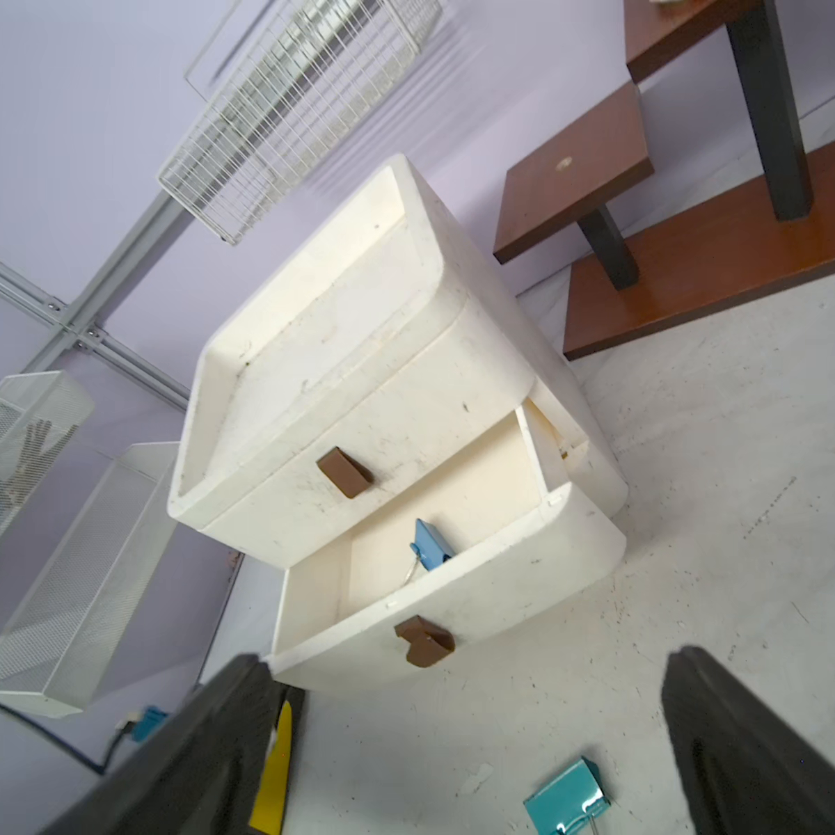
If I wanted my jaws lined up with the bottom drawer near (x=534, y=541), how far would I slide sideways? (Unit: cm)
Right 3.9 cm.

After going 20 cm forward, am I still short of the bottom drawer near (x=534, y=541)?
No.

Please say if the small brown tab handle near (x=431, y=639) is on the left or right of the tool.
Left.

Would the gripper still be short of the small brown tab handle near (x=431, y=639) after advancing 20 cm in the direction it points?
No.

